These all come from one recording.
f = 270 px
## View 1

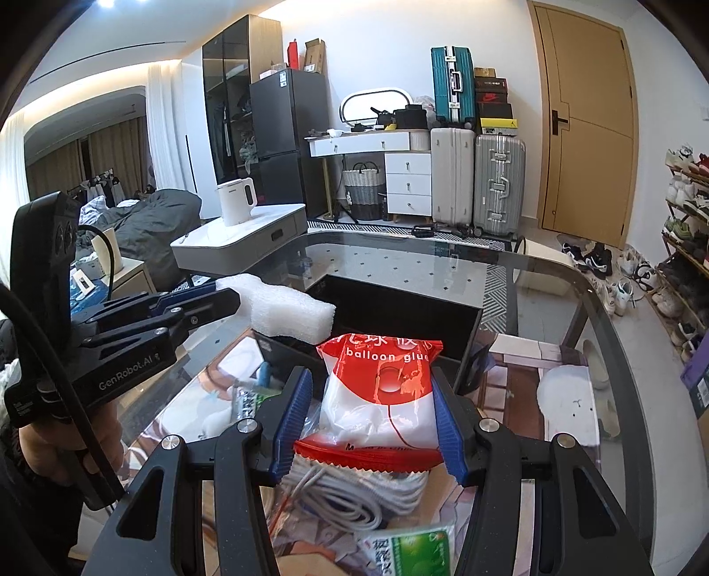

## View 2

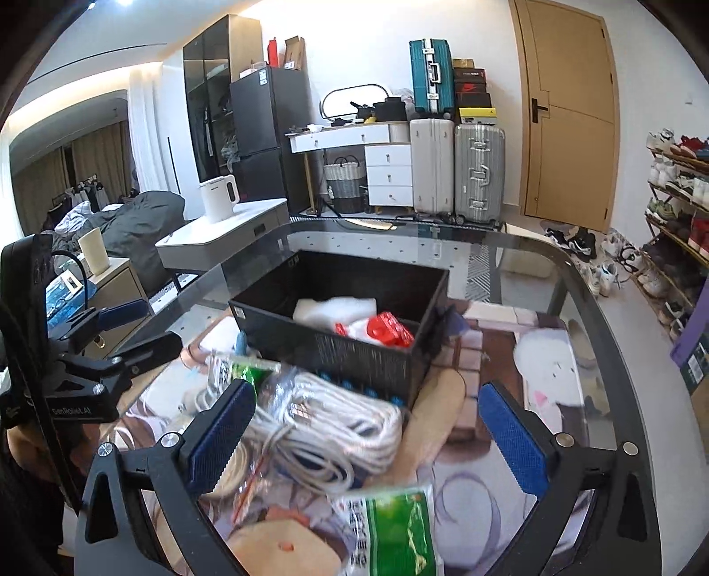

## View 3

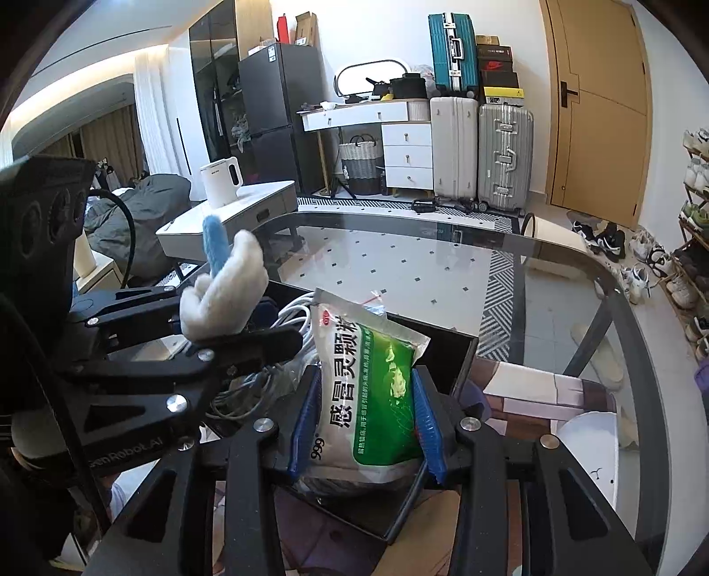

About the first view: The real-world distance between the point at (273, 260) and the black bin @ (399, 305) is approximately thirty-nine centimetres.
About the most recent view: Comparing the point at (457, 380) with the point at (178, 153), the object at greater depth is the point at (178, 153).
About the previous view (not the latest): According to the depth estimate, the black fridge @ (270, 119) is one hundred seventy-five centimetres from the camera.
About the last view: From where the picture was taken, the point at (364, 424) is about ten centimetres away.
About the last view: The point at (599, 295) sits twenty-eight centimetres from the camera.
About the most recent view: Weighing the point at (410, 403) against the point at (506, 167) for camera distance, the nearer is the point at (410, 403).
